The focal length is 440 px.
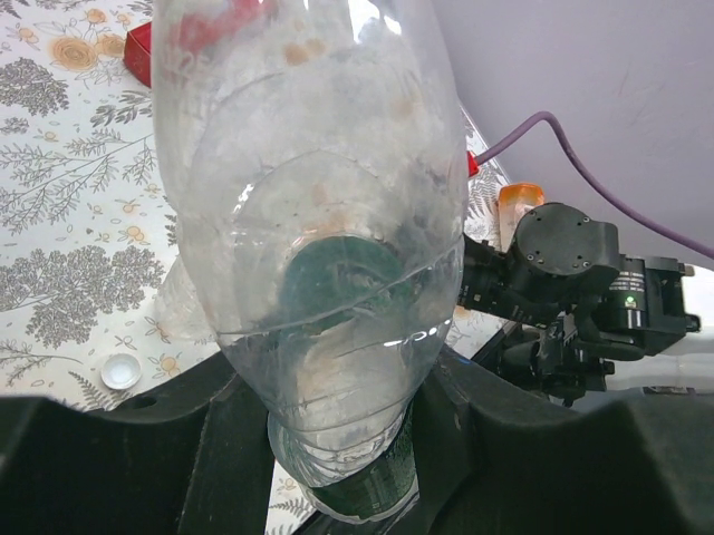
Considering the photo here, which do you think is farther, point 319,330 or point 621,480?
point 319,330

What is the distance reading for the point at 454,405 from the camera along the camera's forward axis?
7.5 centimetres

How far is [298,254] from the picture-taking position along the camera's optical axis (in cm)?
7.8

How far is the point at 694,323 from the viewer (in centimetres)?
32.5

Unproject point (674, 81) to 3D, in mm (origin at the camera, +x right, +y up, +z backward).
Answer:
(416, 242, -552)

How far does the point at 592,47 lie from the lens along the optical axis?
595 millimetres

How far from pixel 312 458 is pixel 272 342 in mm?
34

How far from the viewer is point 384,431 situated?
0.10 m

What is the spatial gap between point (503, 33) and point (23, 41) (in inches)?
24.54

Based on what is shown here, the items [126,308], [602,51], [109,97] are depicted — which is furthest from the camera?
[602,51]

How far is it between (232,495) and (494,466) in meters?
0.05

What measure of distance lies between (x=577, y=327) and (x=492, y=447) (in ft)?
1.10

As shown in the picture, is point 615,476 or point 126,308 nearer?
point 615,476

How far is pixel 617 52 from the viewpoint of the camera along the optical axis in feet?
1.90

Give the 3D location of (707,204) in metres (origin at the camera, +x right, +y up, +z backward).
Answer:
(0.489, 0.091, -0.588)

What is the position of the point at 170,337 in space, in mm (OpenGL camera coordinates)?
(-167, -61, -407)

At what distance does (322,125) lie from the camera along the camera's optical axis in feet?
0.26

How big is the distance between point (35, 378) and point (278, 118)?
0.38 metres

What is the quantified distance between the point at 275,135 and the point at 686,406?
0.225 ft

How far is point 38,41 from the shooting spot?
430 mm

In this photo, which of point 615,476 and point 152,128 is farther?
point 152,128

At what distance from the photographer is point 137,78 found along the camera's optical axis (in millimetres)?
465

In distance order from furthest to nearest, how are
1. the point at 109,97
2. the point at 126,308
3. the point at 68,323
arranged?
1. the point at 109,97
2. the point at 126,308
3. the point at 68,323
